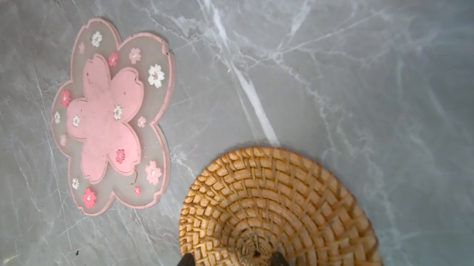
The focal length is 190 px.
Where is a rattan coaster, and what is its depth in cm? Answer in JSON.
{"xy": [304, 201], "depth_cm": 9.2}
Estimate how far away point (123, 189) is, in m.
0.152
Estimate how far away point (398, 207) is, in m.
0.082
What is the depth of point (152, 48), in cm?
13.5
